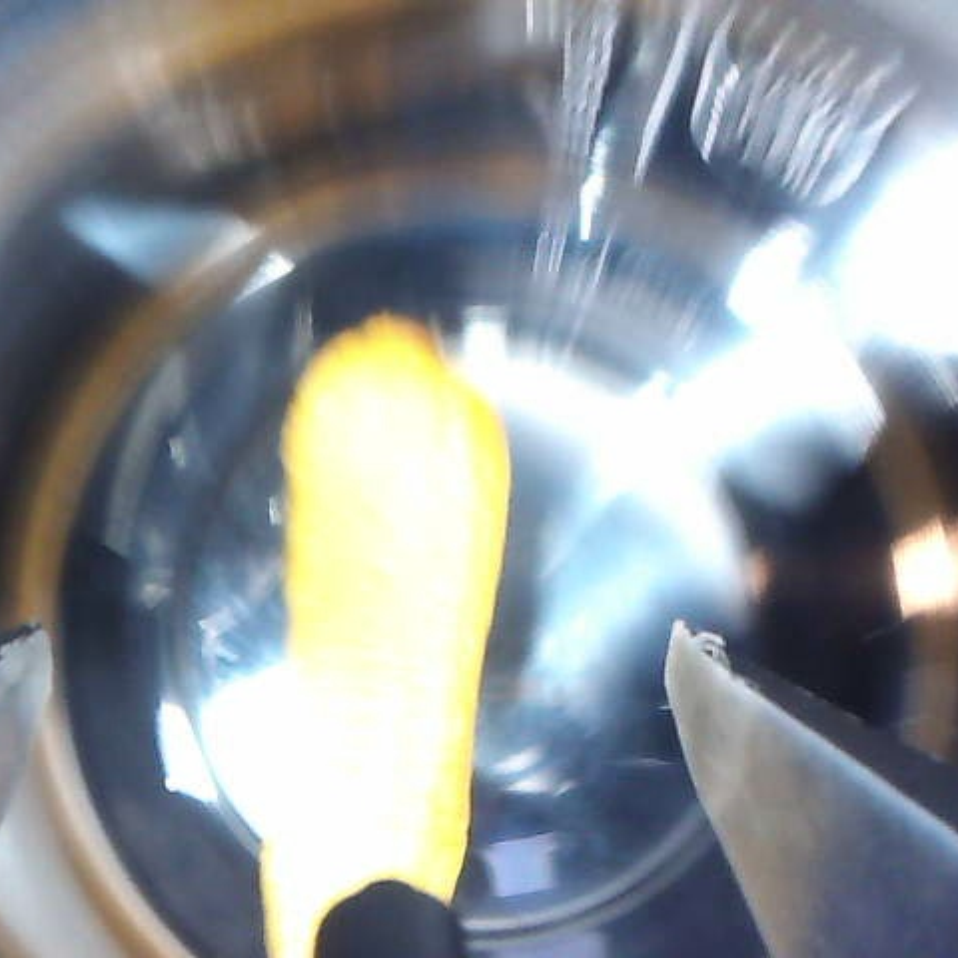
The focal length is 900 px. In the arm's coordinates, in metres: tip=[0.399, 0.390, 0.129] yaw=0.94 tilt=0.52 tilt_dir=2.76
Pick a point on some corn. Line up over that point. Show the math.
Corn: at (392, 621)
Going straight down, the gripper lands at: (401, 638)
Offset right in the picture ≈ -0.002 m
Offset up in the picture ≈ 0.003 m
Picture right, in the arm's axes = (cos(yaw), sin(yaw)) = (cos(0.94), sin(0.94)) = (0.590, 0.808)
Picture up, in the arm's axes = (-sin(yaw), cos(yaw)) = (-0.808, 0.590)
Move = offset right × picture right + offset up × picture up = -0.002 × (0.590, 0.808) + 0.003 × (-0.808, 0.590) = (-0.004, 0.000) m
Goal = tip + move = (0.399, 0.390) + (-0.004, 0.000) = (0.395, 0.390) m
Length of the move = √((-0.004)² + 0.000²) = 0.004 m
Lined up before the move (within 0.02 m)? 0.004 < 0.02, so yes
